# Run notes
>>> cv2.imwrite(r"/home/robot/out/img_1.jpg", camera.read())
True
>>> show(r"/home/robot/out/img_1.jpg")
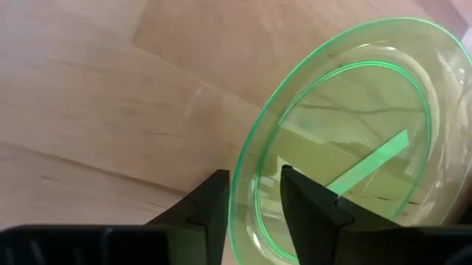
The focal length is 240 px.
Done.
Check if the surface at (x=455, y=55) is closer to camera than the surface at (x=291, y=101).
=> No
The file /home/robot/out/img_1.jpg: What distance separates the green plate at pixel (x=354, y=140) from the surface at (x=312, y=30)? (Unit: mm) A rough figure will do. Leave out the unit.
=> 61
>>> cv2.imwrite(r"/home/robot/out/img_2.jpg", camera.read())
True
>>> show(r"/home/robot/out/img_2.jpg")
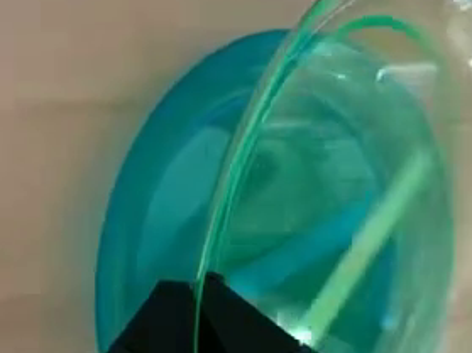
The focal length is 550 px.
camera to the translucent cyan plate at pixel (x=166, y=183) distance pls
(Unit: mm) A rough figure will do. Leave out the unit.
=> 165
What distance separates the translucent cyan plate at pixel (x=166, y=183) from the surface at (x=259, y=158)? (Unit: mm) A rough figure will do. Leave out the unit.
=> 33
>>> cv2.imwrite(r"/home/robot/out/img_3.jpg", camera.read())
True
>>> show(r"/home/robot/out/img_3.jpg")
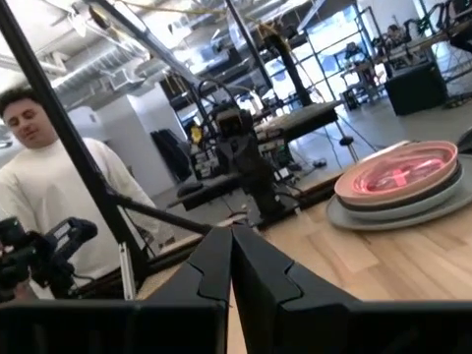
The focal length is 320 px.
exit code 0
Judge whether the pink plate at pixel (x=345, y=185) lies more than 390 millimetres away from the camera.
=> Yes
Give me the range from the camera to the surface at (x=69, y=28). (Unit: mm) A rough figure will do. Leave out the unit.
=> 3777
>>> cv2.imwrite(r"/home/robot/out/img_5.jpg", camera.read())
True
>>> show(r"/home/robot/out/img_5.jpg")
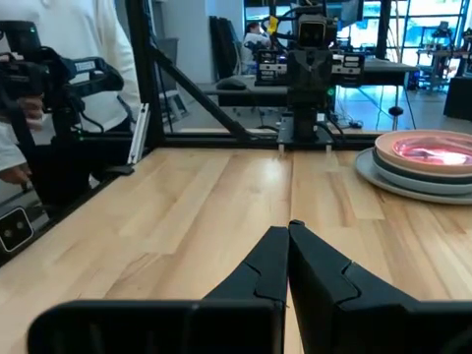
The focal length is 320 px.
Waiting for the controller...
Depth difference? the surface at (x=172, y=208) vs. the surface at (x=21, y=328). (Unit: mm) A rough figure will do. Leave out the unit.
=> 207
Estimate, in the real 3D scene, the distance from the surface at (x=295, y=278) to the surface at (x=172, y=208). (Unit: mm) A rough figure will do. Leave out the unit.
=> 440
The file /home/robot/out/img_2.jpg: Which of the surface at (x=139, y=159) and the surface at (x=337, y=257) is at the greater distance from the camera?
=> surface at (x=337, y=257)
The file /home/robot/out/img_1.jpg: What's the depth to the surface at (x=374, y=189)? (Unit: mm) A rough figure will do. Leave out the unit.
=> 144
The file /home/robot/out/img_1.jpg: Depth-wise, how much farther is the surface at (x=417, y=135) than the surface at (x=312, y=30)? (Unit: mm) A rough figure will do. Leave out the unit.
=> 41
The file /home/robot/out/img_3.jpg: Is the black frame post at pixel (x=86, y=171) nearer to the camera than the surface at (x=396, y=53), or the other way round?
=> black frame post at pixel (x=86, y=171)
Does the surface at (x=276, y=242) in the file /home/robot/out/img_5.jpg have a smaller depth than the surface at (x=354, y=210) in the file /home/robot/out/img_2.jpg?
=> Yes
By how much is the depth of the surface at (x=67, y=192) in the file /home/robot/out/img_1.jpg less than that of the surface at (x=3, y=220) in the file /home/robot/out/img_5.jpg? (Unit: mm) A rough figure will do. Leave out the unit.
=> 323
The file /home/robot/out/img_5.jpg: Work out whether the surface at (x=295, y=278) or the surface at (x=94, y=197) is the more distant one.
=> surface at (x=94, y=197)
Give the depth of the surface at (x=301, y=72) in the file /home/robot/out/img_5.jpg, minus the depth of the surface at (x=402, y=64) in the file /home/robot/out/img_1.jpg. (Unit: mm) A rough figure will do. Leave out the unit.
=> 437
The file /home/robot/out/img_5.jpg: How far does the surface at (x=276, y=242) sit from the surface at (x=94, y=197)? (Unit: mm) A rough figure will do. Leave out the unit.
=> 549
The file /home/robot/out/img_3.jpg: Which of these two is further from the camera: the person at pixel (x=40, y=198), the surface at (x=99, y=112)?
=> surface at (x=99, y=112)
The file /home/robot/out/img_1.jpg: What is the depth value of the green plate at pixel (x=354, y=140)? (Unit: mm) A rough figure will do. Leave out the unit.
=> 126
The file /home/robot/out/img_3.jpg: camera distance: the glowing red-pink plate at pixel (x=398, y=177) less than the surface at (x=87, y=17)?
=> Yes
